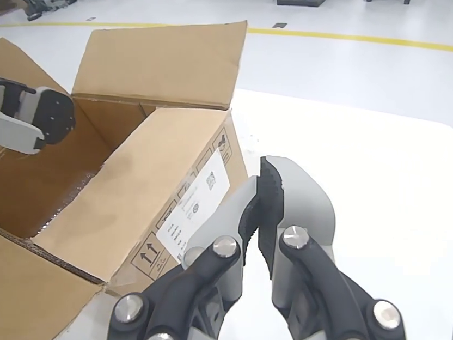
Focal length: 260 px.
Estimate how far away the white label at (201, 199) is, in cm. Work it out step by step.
Actual size ~ 12.4 cm
Endpoints: (166, 250), (224, 166)
Size in pixels = sqrt((224 - 166)**2 + (250 - 166)**2) = 102 px
Distance = focal length * actual size / size in pixels = 260 * 12.4 / 102 = 31.6 cm
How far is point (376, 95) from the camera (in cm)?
156.8
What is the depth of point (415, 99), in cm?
149.4
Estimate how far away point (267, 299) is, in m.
0.331
